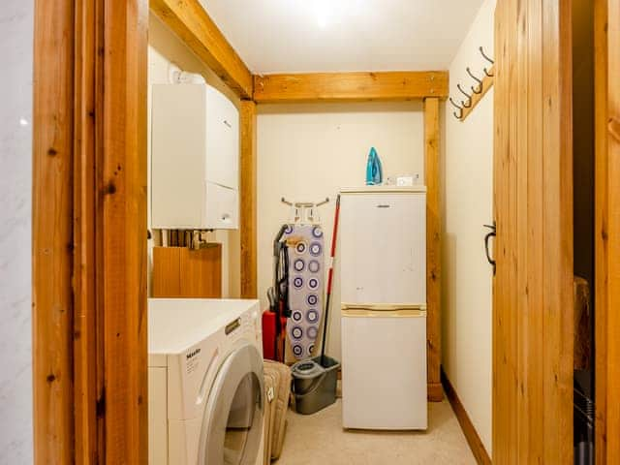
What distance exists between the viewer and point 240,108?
9.47 feet

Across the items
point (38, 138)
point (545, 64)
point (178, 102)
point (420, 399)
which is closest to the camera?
point (38, 138)

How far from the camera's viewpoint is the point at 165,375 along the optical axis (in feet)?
2.94

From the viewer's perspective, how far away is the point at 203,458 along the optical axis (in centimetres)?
95

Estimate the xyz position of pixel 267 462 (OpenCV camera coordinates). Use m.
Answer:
(-0.22, 1.19, 1.81)

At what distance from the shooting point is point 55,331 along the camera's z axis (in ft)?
1.83

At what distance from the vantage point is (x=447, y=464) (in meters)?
1.92

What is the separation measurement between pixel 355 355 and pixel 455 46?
2151 mm

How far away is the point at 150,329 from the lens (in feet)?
3.62

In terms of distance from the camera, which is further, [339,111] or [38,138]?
[339,111]

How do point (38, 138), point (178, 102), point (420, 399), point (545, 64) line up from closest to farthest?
1. point (38, 138)
2. point (545, 64)
3. point (178, 102)
4. point (420, 399)

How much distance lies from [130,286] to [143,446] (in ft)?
1.08

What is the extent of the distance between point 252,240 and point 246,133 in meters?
0.89

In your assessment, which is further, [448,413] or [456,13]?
[448,413]

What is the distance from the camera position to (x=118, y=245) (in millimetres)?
609

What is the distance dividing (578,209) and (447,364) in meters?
2.01

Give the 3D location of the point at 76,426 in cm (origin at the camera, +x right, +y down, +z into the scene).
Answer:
(-38, 31, 56)

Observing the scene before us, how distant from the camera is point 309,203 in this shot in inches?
117

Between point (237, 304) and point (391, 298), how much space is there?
1152mm

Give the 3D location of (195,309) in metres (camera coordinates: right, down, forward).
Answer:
(-0.45, 0.30, 1.38)

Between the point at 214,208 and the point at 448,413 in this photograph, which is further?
the point at 448,413

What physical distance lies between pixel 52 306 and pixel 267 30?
2.14 metres

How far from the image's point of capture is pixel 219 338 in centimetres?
109
